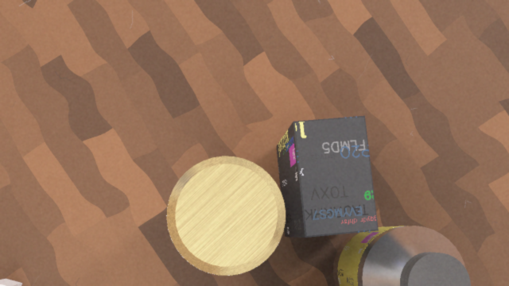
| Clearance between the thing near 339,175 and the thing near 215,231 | 0.5 inches |
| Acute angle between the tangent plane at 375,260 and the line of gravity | 33 degrees |
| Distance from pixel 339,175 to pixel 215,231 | 3.2 inches |
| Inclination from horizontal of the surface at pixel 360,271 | 88 degrees |
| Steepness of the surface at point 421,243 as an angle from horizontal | 57 degrees |
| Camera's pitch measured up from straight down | 9 degrees |
